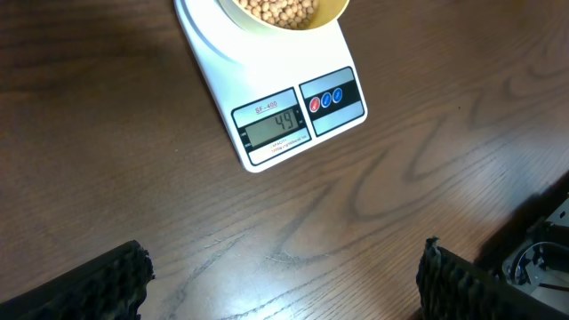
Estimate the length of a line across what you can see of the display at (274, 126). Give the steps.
True size ≈ 4.9 cm
Endpoints: (249, 137), (295, 117)
Size in the image = √((295 − 249)² + (137 − 117)²) = 50 px
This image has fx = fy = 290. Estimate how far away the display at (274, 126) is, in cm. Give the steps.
Distance from the camera = focal length × true size / size in the image = 290 × 4.9 / 50 = 28.4 cm
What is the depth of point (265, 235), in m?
0.28
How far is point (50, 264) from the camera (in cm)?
21.7
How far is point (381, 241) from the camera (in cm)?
33.6
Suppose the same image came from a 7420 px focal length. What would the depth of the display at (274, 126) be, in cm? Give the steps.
Distance from the camera = focal length × true size / size in the image = 7420 × 4.9 / 50 = 727.2 cm
